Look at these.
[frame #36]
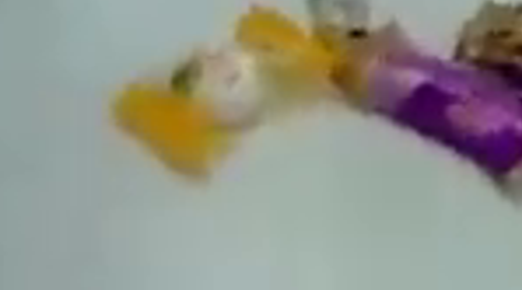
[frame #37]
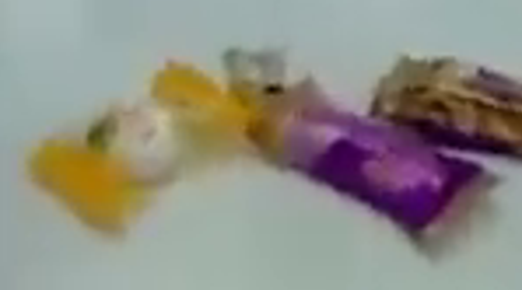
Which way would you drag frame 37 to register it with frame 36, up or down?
Up.
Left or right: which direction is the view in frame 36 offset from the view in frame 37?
Left.
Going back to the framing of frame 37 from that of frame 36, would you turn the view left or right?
Right.
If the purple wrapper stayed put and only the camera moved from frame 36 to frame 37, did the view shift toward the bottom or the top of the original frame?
The top.
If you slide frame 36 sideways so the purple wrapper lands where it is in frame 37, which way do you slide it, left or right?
Left.
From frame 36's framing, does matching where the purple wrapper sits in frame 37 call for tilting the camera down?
No.
